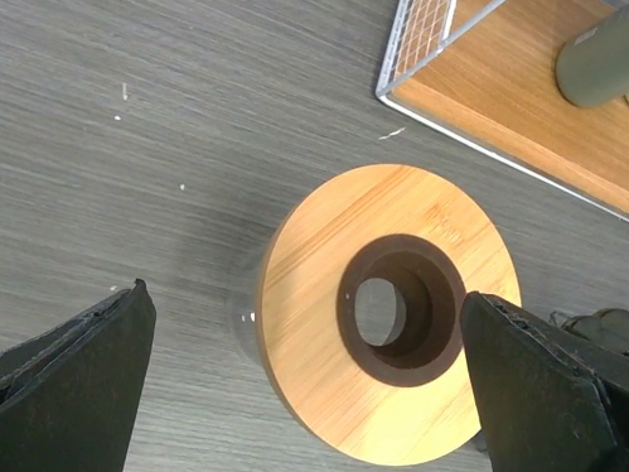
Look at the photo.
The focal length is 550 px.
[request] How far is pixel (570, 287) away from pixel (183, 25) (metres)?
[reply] Approximately 0.357 m.
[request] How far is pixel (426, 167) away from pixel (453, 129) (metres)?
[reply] Approximately 0.037 m.
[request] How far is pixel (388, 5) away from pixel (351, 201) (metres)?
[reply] Approximately 0.265 m.
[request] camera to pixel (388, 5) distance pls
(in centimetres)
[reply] Approximately 41.9 cm.
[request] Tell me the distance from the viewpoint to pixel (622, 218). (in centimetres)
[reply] It's about 48.0 cm away.
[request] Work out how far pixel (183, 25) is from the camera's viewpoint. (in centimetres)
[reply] Around 35.3 cm.
